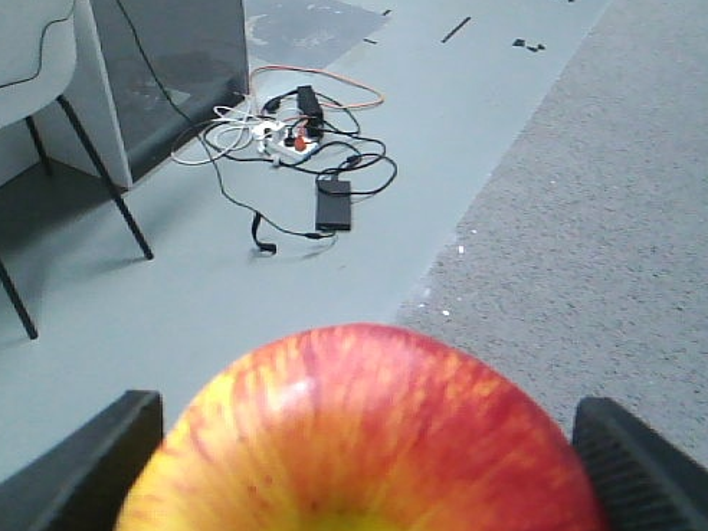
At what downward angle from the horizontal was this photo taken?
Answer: 43°.
